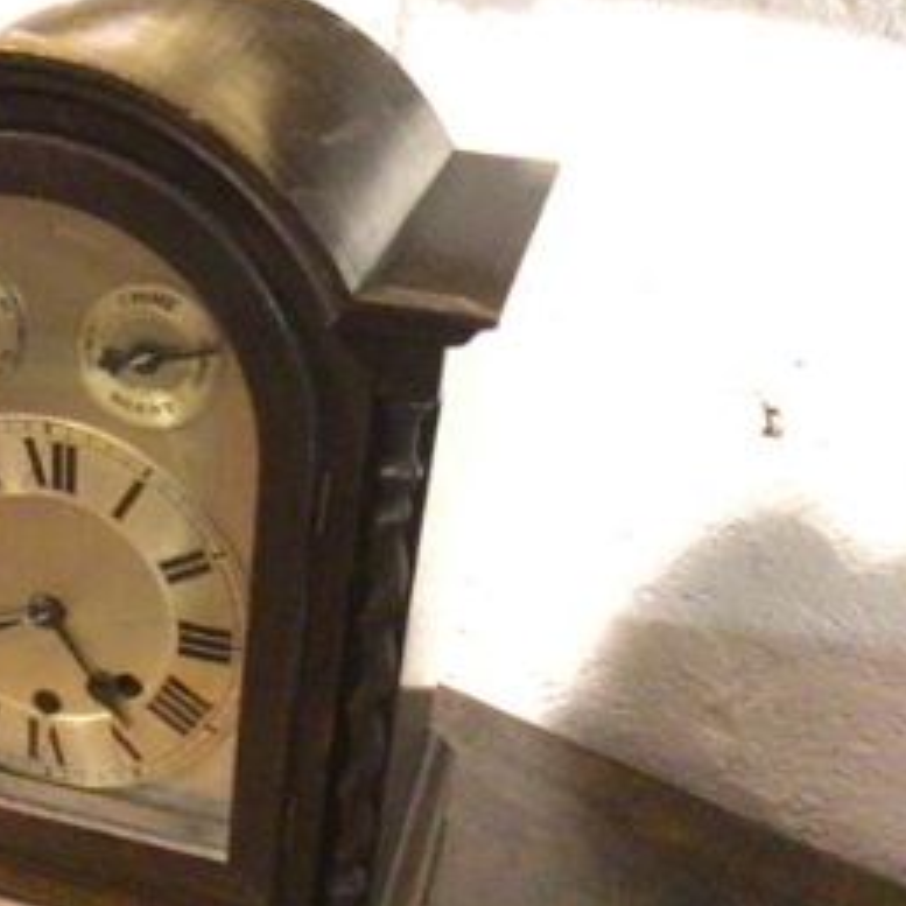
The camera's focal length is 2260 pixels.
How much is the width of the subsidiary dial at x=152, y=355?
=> 5.3 cm.
